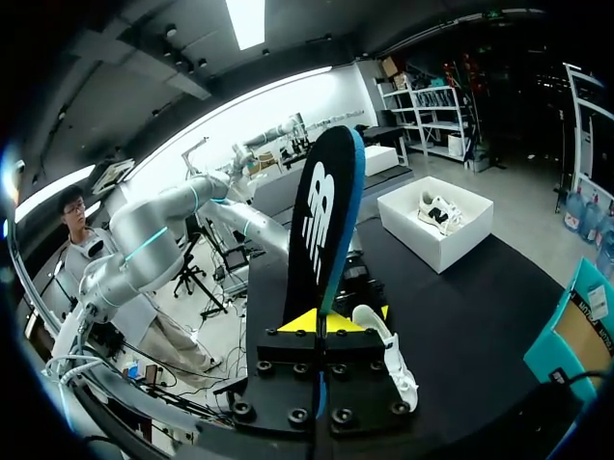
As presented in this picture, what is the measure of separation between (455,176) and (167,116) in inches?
237.51

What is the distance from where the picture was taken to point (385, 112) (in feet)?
12.145

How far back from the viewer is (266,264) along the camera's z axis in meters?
0.977

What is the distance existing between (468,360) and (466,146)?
3.466m

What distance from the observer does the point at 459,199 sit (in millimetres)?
623

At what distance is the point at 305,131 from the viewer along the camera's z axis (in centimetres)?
150.2

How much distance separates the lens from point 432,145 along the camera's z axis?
344.3 centimetres

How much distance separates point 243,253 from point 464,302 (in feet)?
6.272

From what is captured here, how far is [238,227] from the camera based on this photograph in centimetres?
66.1

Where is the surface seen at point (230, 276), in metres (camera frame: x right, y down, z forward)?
(-0.792, 0.467, 1.939)

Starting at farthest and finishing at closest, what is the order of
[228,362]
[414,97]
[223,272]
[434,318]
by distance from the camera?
[414,97] > [223,272] > [228,362] > [434,318]

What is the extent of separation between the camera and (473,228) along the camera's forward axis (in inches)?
18.81

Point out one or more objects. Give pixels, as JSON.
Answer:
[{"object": "insole", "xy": [321, 221]}, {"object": "sneaker", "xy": [391, 355]}]

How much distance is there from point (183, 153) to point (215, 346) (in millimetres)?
1920

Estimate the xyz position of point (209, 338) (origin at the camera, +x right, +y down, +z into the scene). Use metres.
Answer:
(-1.031, 1.102, 1.692)

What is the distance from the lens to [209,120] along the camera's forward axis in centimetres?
376.9

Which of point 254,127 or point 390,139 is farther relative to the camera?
point 254,127

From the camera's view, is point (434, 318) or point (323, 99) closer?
point (434, 318)
